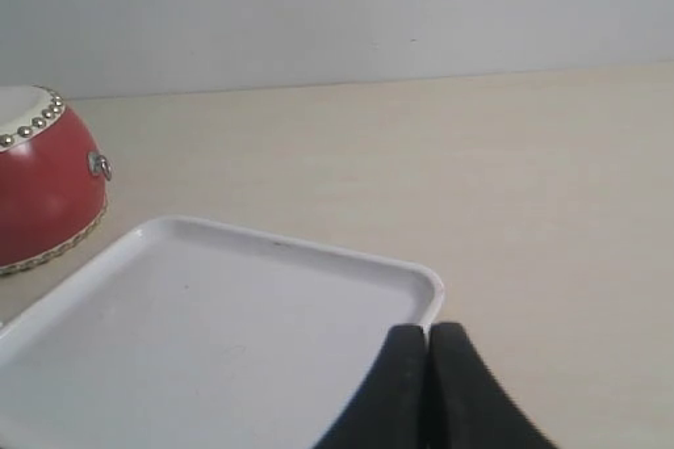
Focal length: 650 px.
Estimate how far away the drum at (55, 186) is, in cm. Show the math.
Actual size: about 12.2 cm
Endpoints: (55, 92), (55, 256)
Apparent size = 256 - 92 = 164 px
Depth = focal length * actual size / apparent size = 650 * 12.2 / 164 = 48.4 cm
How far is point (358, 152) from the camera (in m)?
0.576
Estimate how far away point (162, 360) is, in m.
0.384
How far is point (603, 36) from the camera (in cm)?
65.3
